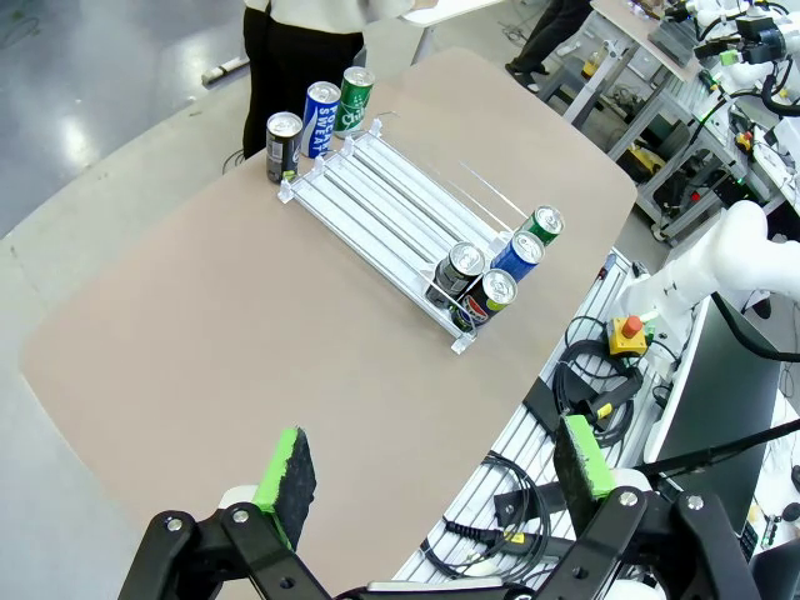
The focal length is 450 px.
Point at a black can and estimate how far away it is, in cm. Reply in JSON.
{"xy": [459, 268], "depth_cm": 58.3}
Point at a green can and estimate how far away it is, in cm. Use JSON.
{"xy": [356, 84], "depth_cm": 68.0}
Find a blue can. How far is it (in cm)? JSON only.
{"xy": [323, 94], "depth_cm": 64.8}
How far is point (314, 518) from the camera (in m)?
0.52
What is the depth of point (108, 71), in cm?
179.5
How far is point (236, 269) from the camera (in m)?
0.63
